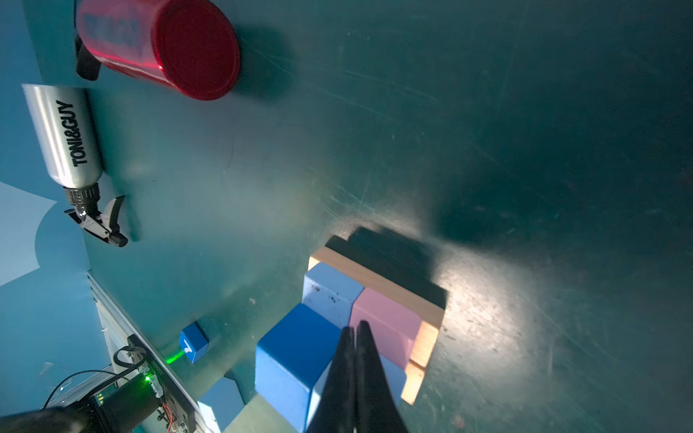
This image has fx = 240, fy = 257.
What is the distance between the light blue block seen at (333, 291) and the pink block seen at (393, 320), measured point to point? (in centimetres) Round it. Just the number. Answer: 3
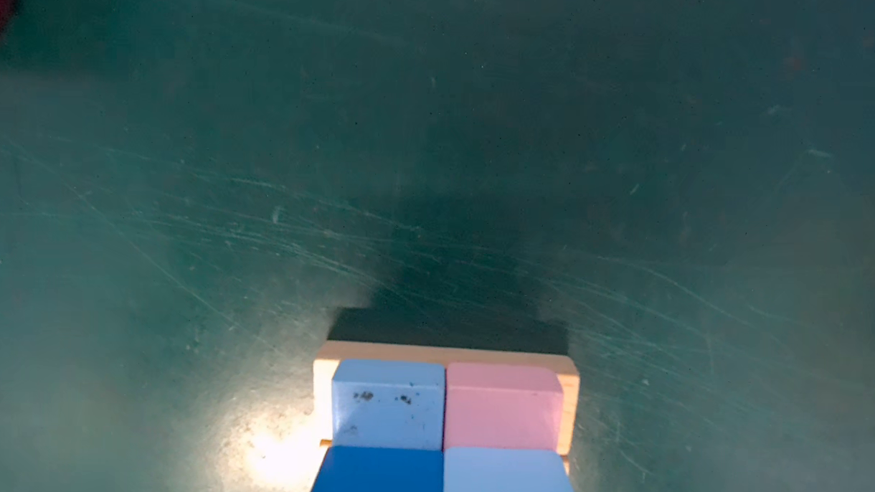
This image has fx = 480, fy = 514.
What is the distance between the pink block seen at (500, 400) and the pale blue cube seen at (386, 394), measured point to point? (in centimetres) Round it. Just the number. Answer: 3
